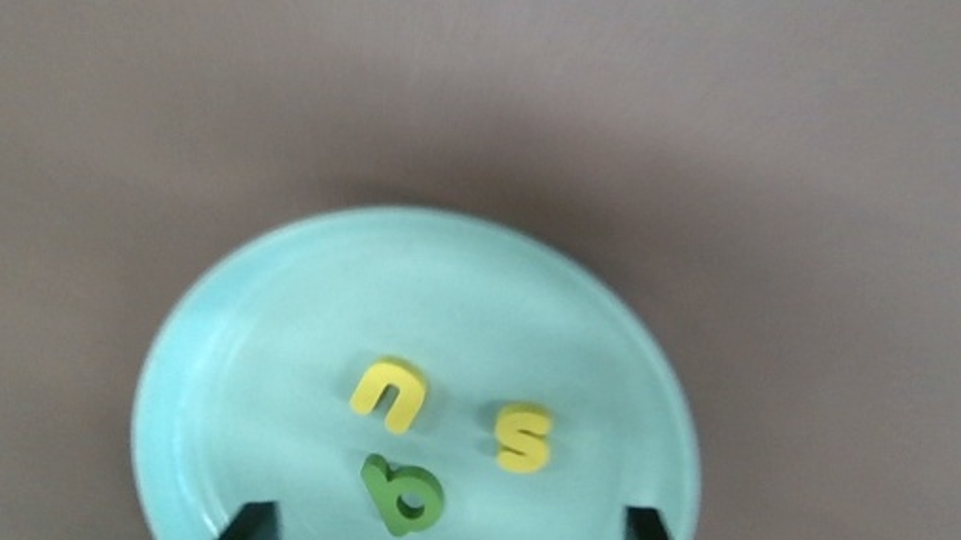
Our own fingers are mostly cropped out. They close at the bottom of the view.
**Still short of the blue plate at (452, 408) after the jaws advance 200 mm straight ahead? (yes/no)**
No

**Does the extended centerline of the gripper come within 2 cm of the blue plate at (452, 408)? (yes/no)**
Yes

